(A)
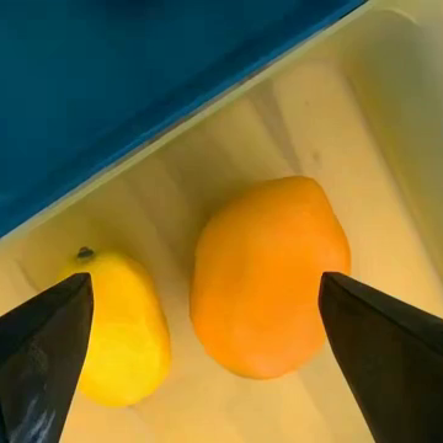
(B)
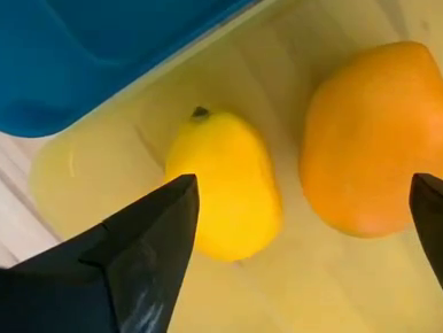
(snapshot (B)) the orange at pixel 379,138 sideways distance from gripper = 1 inch to the right
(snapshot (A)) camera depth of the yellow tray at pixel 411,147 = 7 inches
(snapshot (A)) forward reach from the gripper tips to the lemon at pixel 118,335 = 1 inch
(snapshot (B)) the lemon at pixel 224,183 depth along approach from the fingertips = 1 inch
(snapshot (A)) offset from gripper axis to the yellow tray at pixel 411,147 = 4 inches to the right / 1 inch up
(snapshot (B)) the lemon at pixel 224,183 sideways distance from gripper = 1 inch to the left
